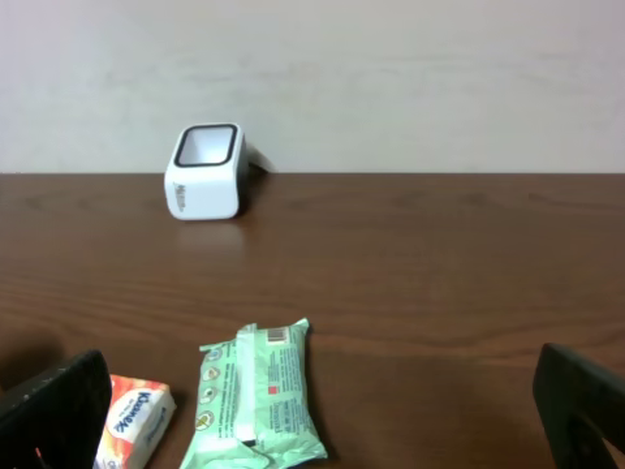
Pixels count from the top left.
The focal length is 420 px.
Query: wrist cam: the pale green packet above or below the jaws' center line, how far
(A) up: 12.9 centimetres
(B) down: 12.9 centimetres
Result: (B)
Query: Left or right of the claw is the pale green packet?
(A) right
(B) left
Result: (B)
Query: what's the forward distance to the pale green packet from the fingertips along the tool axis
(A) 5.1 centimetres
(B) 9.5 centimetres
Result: (B)
